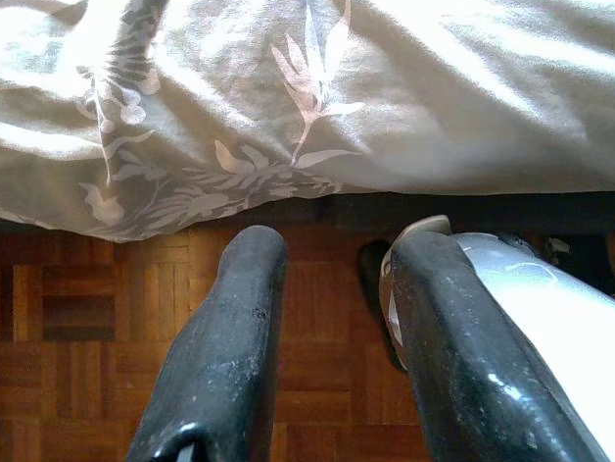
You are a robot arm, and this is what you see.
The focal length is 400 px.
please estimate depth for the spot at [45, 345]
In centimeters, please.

The camera is 70.1 cm from the spot at [45, 345].

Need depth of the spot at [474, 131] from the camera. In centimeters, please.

Looks like 20.3 cm.

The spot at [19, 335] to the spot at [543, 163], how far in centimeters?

They're about 84.6 cm apart.

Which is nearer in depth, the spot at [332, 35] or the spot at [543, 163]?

The spot at [332, 35], it seems.

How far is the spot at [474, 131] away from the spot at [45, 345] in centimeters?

Around 78.9 cm, point to point.

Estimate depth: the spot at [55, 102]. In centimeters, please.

Maybe 20.6 cm.

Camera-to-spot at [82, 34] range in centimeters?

Roughly 19.5 cm.

